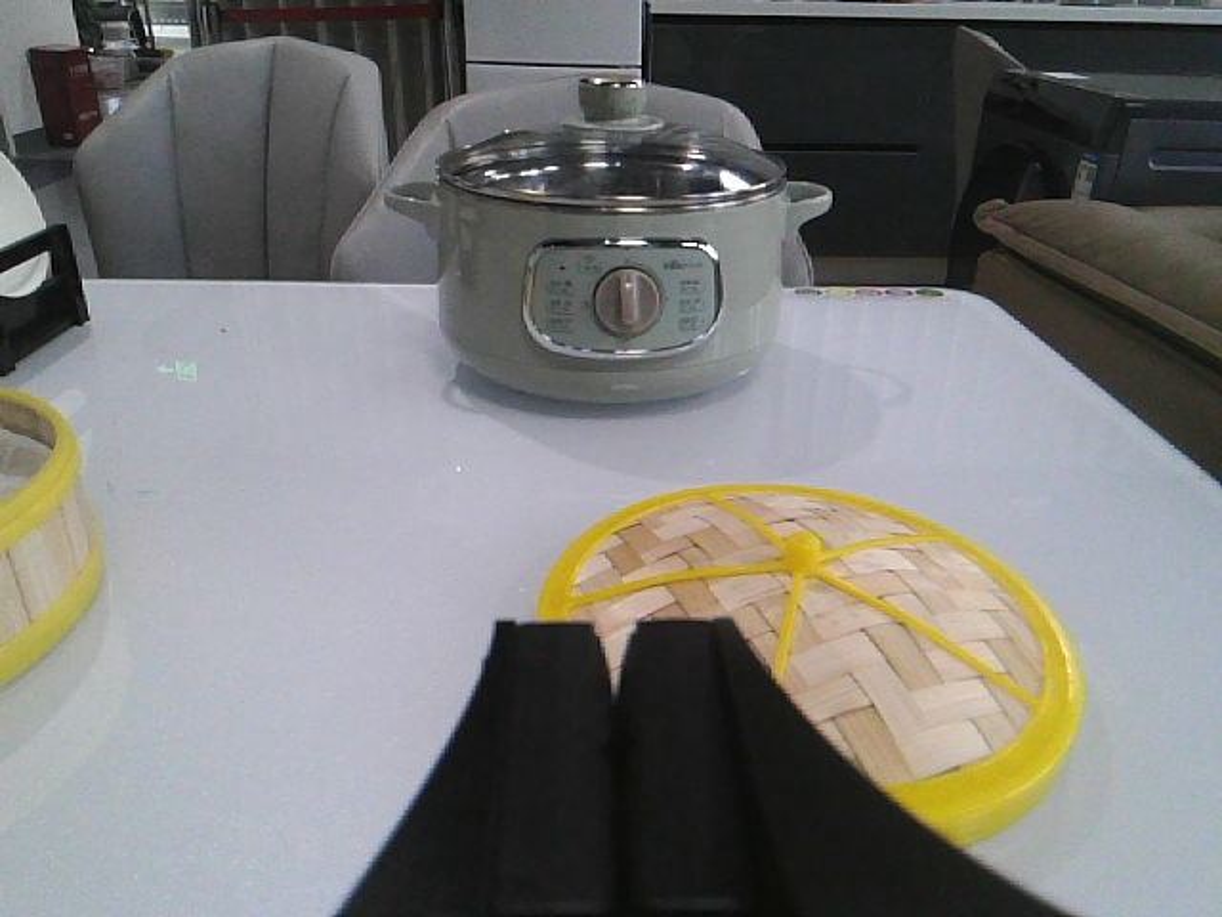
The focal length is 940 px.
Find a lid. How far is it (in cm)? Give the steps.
Location: (841, 631)
Opposite edges: (605, 519), (1073, 743)
Span in pixels = √((1073 - 605)² + (743 - 519)²) = 519 px
Actual span ≈ 21.7 cm
Distance from the camera = focal length · actual span / span in pixels = 940 · 21.7 / 519 = 39.3 cm
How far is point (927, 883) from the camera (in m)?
0.07
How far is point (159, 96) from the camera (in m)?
1.41
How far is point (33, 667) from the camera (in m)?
0.38
